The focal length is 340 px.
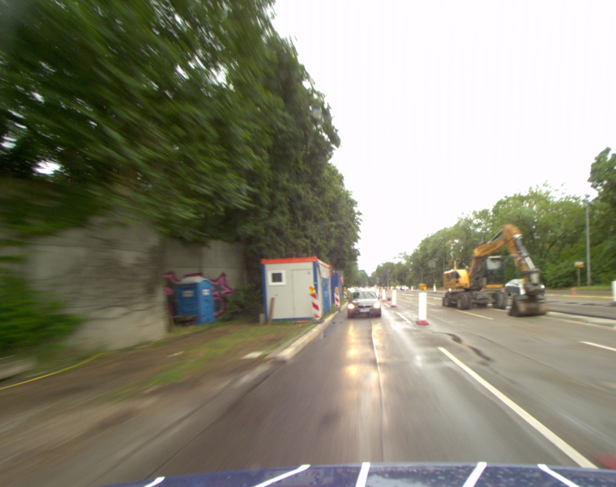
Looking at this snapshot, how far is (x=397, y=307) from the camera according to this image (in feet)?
80.8

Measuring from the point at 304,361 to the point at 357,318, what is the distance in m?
9.75

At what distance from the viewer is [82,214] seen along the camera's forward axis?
986 centimetres

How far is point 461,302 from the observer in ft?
59.8

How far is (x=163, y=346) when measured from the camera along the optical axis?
34.7 feet

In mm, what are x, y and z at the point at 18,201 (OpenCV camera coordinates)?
(-6419, -827, 9351)

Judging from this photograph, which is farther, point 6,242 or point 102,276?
point 102,276

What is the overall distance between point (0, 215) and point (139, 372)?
15.3ft

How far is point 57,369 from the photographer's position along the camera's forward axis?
8.43 meters

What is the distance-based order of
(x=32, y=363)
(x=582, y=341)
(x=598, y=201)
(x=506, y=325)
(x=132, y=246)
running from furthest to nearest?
(x=598, y=201) > (x=506, y=325) > (x=132, y=246) > (x=32, y=363) > (x=582, y=341)

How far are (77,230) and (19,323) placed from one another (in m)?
2.47

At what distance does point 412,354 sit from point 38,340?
8.66 meters

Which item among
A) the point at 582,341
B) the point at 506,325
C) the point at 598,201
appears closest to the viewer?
the point at 582,341

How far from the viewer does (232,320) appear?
58.9 ft

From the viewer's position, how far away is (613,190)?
32073 mm

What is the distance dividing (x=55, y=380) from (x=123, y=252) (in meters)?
3.88

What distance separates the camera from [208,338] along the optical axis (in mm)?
12211

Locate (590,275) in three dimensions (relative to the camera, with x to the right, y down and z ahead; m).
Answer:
(30.16, 3.16, 31.79)

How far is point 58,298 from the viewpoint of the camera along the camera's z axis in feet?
30.6

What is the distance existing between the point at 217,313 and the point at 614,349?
16.8m

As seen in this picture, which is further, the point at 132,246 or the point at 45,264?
the point at 132,246

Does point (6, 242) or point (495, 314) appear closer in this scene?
point (6, 242)

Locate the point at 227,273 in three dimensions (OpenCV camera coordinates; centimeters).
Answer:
(-408, 172, 1938)
